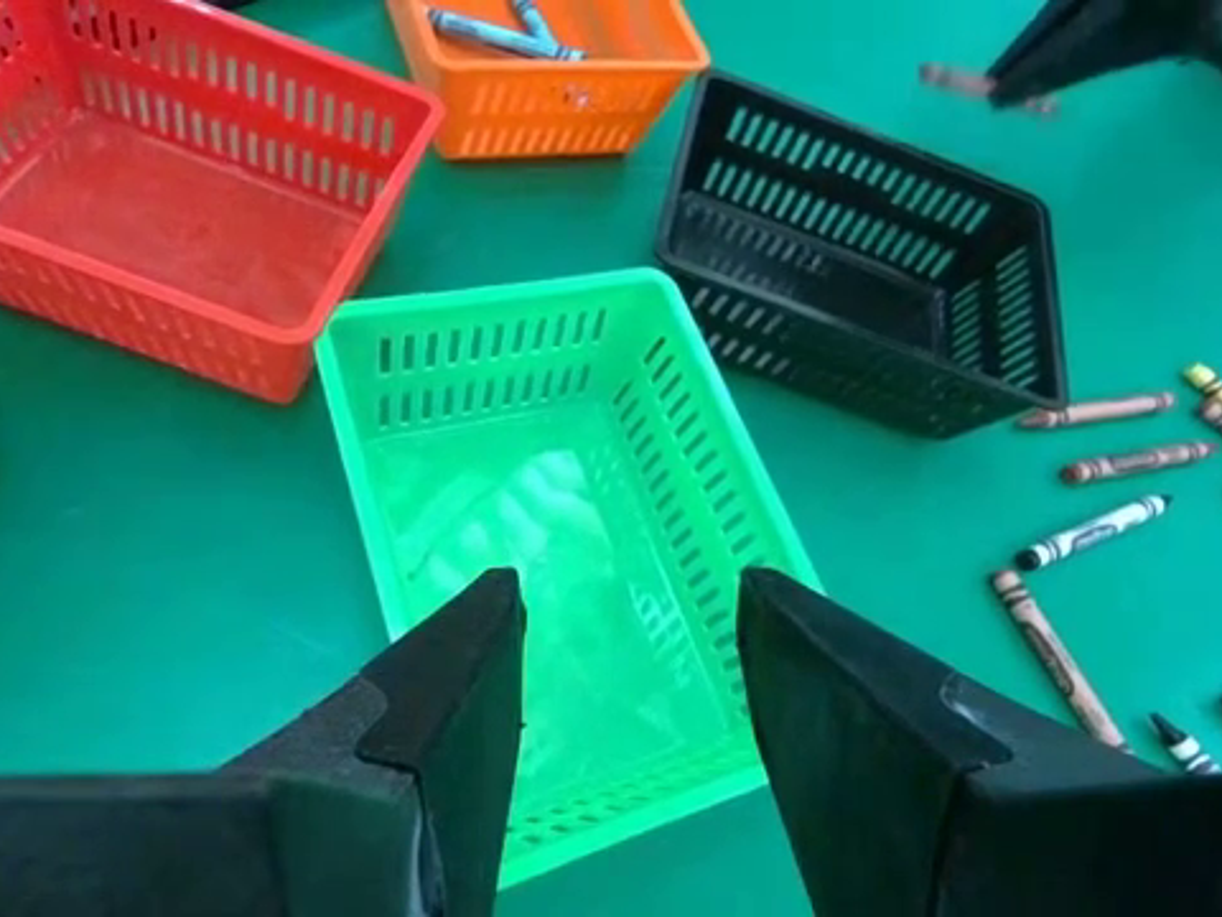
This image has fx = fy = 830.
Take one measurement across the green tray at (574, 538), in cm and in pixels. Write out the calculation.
True size ≈ 15.0 cm
Edges: (478, 290), (687, 815)
Size in pixels = √((687 − 478)² + (815 − 290)²) = 565 px
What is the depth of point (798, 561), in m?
0.226
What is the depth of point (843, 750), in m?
0.075
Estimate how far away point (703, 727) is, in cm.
25.5
